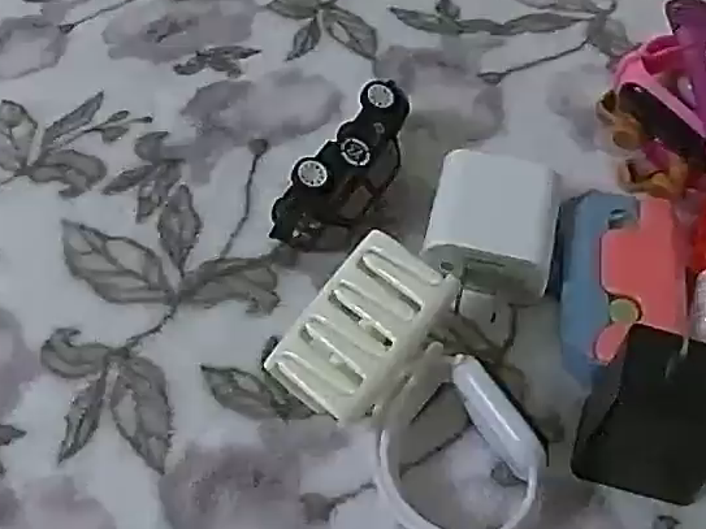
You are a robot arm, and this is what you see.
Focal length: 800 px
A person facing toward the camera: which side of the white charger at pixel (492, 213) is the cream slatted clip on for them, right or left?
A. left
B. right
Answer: B
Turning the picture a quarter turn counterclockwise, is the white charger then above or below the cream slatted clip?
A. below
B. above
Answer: B
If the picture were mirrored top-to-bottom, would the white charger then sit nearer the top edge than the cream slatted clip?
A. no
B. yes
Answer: A
